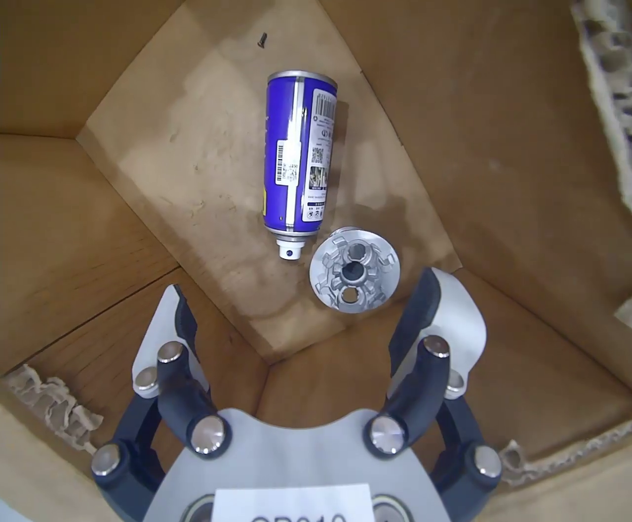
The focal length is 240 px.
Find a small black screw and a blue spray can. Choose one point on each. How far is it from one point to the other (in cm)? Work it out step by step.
Small black screw: at (262, 38), depth: about 16.1 cm
Blue spray can: at (298, 164), depth: about 15.1 cm
Offset in the image plane: about 9.9 cm
Depth offset = 16.1 - 15.1 = 1.0 cm
Distance = sqrt(offset in the image plane^2 + depth offset^2) = sqrt(9.9^2 + 1.0^2) = 10.0 cm
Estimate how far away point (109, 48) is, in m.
0.152
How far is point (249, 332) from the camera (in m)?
0.251
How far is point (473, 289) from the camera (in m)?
0.172
